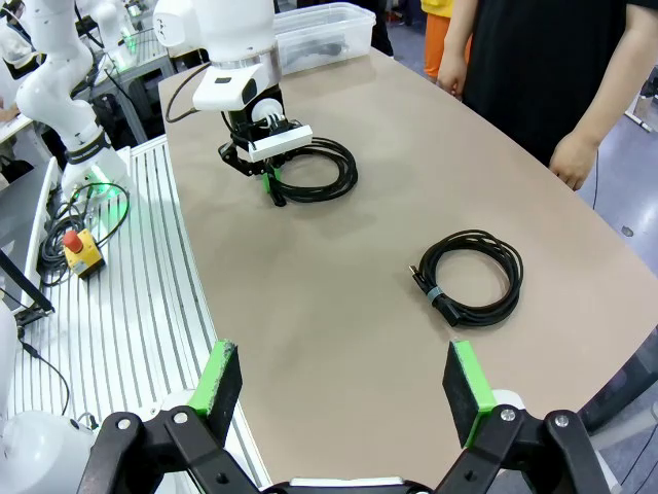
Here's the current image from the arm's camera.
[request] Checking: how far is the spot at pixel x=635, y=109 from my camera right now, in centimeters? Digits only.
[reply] 219.7
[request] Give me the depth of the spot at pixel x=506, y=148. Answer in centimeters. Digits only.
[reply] 61.3
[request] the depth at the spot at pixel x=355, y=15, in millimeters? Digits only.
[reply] 891
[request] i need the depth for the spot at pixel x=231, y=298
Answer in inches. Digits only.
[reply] 18.4
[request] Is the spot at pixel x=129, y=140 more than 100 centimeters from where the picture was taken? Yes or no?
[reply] Yes
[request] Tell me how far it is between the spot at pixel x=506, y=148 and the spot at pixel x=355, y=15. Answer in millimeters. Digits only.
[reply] 603
